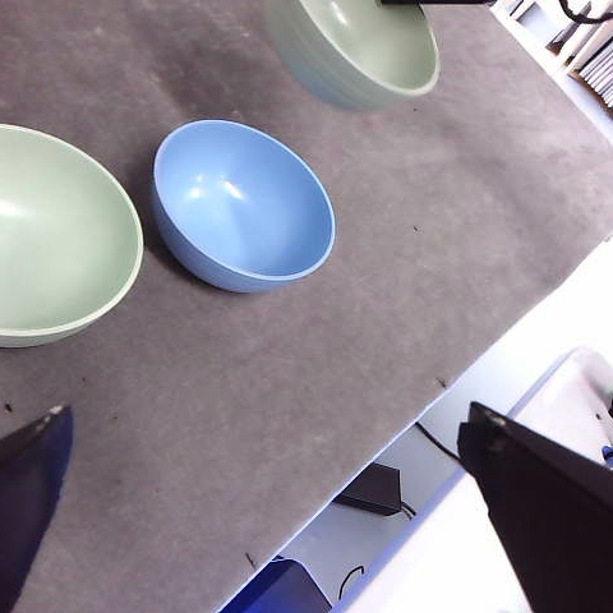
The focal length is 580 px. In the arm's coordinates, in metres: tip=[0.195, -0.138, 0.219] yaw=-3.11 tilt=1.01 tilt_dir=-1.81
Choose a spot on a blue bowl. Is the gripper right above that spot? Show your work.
Blue bowl: pixel (243, 202)
Where the gripper would land: (103, 581)
Error right in the image ≈ 0.063 m
Error up in the image ≈ 0.276 m
Image right, in the arm's axes = (cos(yaw), sin(yaw)) = (cos(-3.11), sin(-3.11)) = (-1.000, -0.032)
Image up, in the arm's axes = (-sin(yaw), cos(yaw)) = (0.032, -1.000)
Move = error right × image right + error up × image up = 0.063 × (-1.000, -0.032) + 0.276 × (0.032, -1.000) = (-0.054, -0.278) m
Target = tip + move = (0.195, -0.138) + (-0.054, -0.278) = (0.141, -0.416) m
Distance to move = √((-0.054)² + (-0.278)²) = 0.283 m
Lined up (within 0.02 m)? 0.283 ≥ 0.02, so no
